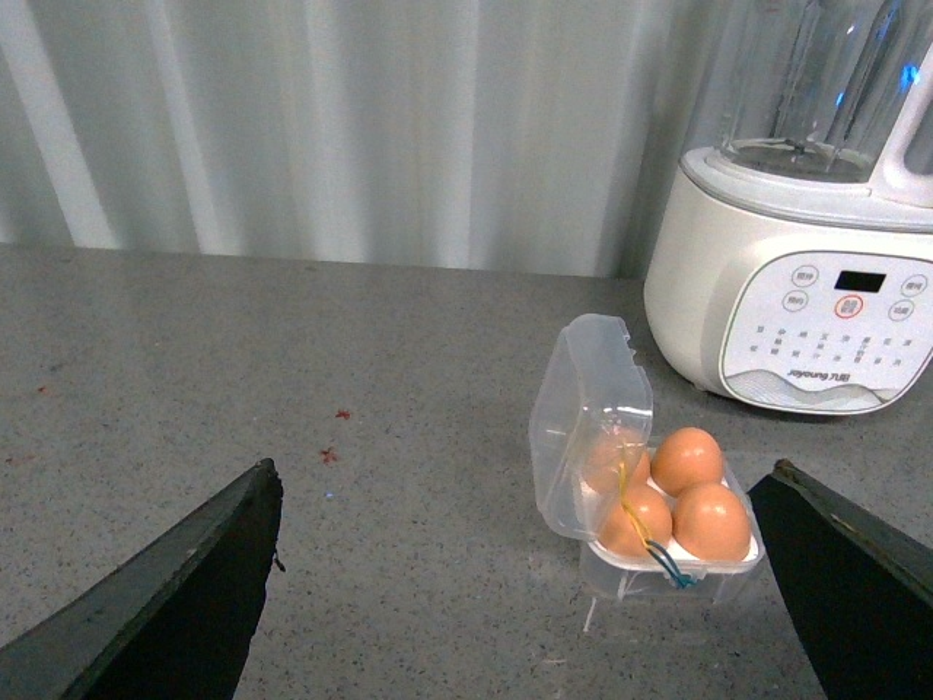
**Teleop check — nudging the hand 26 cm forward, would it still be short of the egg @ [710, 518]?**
no

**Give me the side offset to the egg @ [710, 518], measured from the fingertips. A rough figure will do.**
12 cm right

